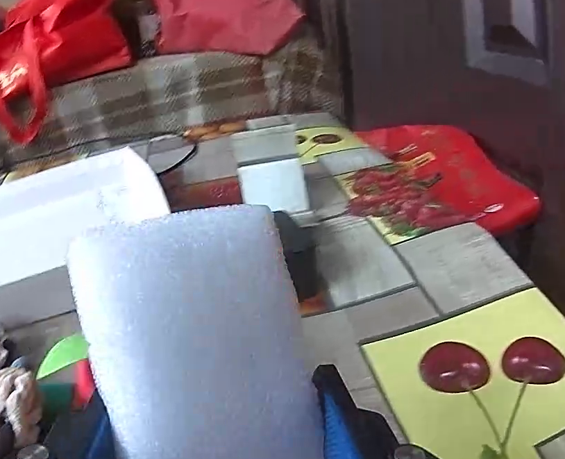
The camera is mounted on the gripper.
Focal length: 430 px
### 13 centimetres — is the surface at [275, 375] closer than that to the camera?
Yes

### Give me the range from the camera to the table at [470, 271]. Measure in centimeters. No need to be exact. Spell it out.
Twenty-seven centimetres

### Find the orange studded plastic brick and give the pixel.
Orange studded plastic brick not visible

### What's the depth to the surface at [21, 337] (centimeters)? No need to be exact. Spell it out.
Twenty-five centimetres

